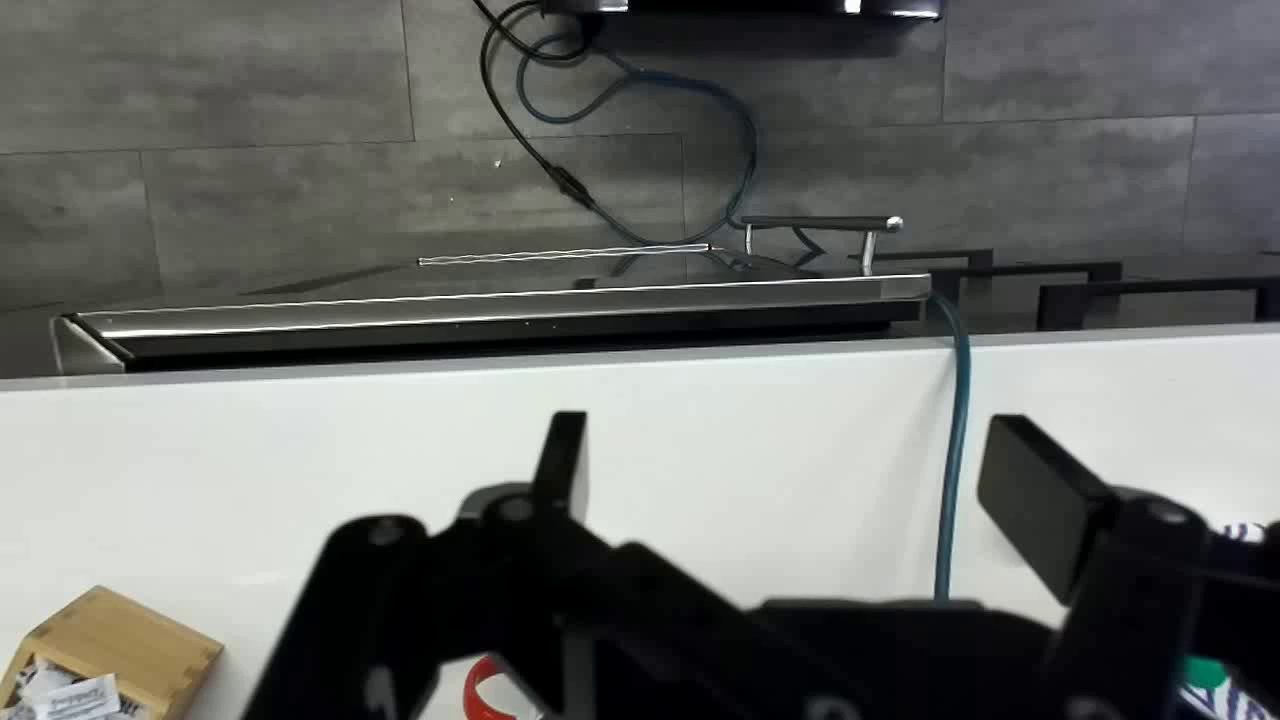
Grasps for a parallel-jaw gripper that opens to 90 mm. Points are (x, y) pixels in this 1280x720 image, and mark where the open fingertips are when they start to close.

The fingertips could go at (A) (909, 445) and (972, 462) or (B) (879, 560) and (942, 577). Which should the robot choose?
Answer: A

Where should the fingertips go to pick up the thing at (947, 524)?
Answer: [[910, 455], [970, 462]]

